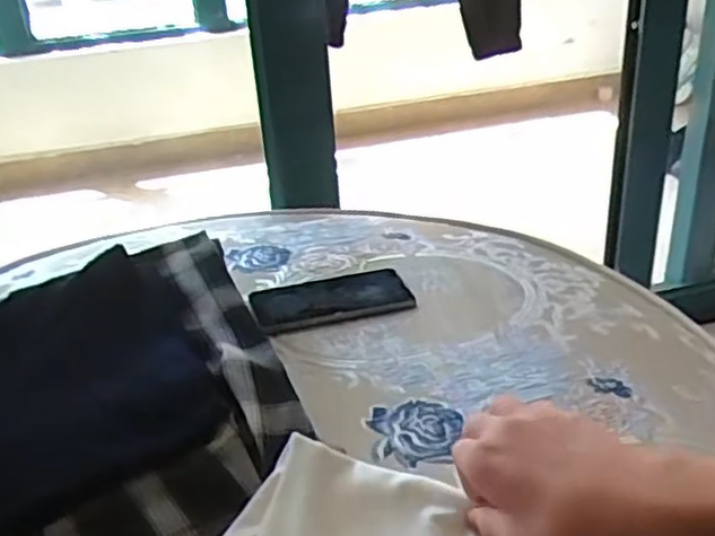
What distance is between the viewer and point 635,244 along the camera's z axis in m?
1.377

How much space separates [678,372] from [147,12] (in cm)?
203.3

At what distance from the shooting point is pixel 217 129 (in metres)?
2.431

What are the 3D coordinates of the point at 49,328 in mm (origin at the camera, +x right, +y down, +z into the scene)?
(-245, 48, 592)

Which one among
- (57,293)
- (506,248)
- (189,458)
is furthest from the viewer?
(506,248)

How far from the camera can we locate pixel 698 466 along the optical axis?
370 millimetres

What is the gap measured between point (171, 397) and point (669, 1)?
1120mm

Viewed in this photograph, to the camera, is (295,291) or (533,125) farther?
(533,125)

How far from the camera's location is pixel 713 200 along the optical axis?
1.519 m

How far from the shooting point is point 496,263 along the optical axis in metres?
0.828

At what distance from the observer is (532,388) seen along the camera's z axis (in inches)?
24.50

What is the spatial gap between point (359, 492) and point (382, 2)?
2.380m

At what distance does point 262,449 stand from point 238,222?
1.669 ft

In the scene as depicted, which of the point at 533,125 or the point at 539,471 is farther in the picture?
the point at 533,125

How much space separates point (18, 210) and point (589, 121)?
1951 millimetres

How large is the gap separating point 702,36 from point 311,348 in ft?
3.537

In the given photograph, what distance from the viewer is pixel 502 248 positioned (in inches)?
34.27

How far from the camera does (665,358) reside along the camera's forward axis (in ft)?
2.235

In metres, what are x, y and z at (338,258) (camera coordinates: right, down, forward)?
(-0.021, -0.010, 0.836)

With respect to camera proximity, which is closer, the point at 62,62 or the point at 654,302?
the point at 654,302

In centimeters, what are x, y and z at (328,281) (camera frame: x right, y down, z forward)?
(-3.0, 1.4, 78.0)

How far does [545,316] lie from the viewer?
721mm

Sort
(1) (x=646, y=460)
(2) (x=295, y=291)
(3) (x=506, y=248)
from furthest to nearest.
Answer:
(3) (x=506, y=248), (2) (x=295, y=291), (1) (x=646, y=460)
